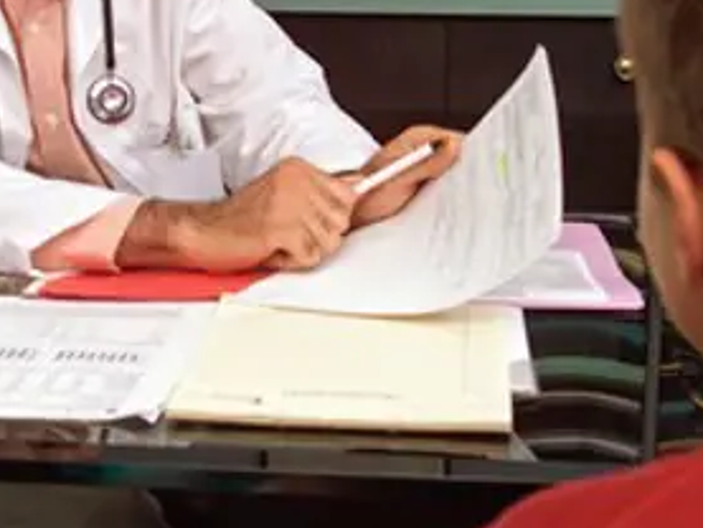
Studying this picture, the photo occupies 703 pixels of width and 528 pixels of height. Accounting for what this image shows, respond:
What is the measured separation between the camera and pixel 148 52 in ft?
6.62

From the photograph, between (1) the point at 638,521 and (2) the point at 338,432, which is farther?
(2) the point at 338,432

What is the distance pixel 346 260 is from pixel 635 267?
0.24m

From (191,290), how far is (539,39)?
132 cm

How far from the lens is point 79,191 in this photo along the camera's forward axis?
1.54 m

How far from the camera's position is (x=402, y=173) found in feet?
5.19

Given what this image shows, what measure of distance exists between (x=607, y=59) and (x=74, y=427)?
165cm

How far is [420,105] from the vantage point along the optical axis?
8.80 feet

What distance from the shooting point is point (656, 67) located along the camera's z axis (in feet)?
2.68

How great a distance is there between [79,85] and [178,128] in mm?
128

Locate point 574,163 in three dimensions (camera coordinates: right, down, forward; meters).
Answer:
(0.32, -0.15, 2.69)

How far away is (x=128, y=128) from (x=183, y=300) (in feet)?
2.12

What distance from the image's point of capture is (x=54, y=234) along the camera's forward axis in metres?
1.50

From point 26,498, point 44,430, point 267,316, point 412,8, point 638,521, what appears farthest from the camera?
point 412,8

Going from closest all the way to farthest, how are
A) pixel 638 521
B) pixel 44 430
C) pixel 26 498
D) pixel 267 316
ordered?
pixel 638 521 → pixel 44 430 → pixel 267 316 → pixel 26 498

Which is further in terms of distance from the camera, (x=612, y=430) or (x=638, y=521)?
(x=612, y=430)

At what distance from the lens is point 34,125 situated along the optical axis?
1945 millimetres

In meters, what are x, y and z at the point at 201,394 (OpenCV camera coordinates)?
(-0.09, 0.08, 1.14)

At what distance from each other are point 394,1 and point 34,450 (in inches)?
63.9

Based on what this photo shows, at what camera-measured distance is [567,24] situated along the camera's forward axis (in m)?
2.62

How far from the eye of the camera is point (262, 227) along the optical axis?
1.45 metres

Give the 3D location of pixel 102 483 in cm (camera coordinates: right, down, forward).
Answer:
(-14, 13, 108)

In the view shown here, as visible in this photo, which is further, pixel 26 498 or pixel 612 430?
pixel 26 498
